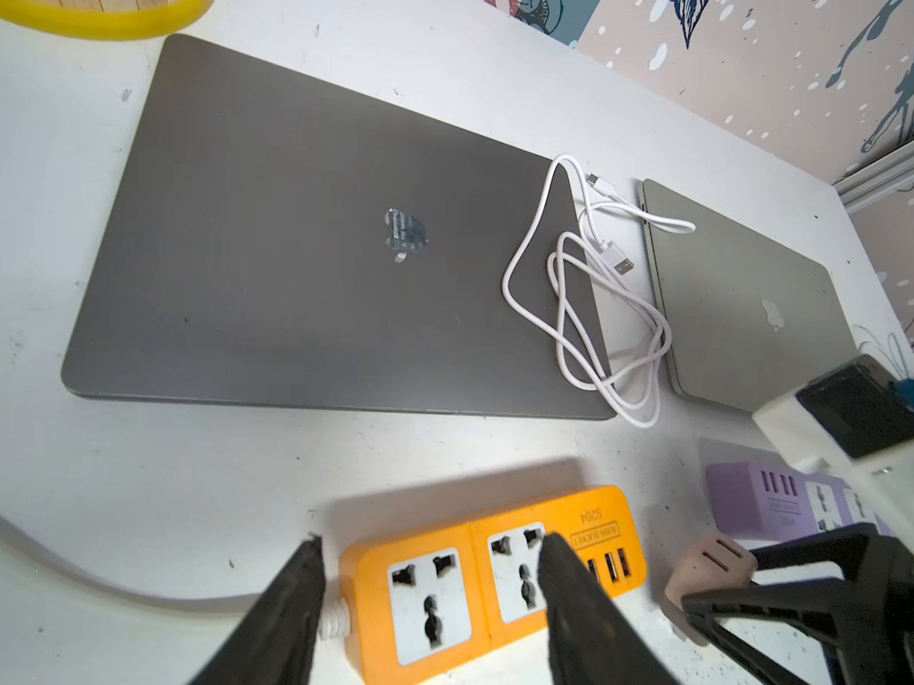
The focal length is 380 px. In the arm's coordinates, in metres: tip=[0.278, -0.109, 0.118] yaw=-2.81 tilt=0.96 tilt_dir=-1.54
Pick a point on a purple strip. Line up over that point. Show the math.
Purple strip: at (773, 499)
Going straight down, the gripper lands at: (341, 538)
Offset right in the picture ≈ 0.289 m
Offset up in the picture ≈ 0.020 m
Picture right, in the arm's axes = (cos(yaw), sin(yaw)) = (cos(-2.81), sin(-2.81)) = (-0.946, -0.326)
Picture up, in the arm's axes = (-sin(yaw), cos(yaw)) = (0.326, -0.946)
Move = offset right × picture right + offset up × picture up = 0.289 × (-0.946, -0.326) + 0.020 × (0.326, -0.946) = (-0.267, -0.113) m
Target = tip + move = (0.278, -0.109) + (-0.267, -0.113) = (0.011, -0.222) m
Length of the move = √((-0.267)² + (-0.113)²) = 0.290 m
Lined up before the move (within 0.02 m)? 0.290 ≥ 0.02, so no
